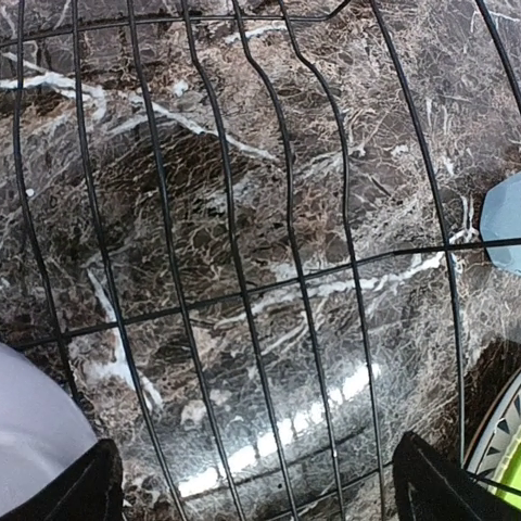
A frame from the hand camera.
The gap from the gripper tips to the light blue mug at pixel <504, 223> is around 0.214 meters.
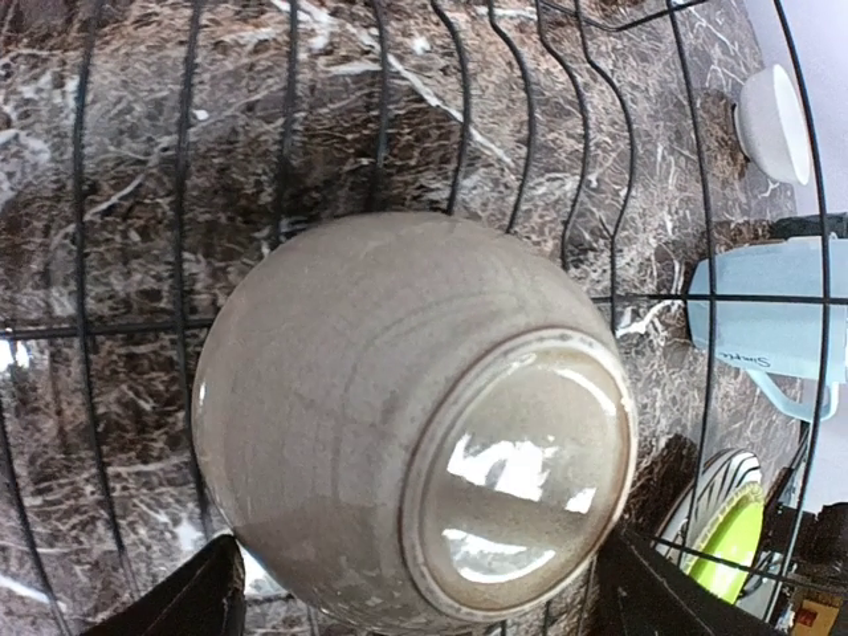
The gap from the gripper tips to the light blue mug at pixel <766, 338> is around 0.227 meters.
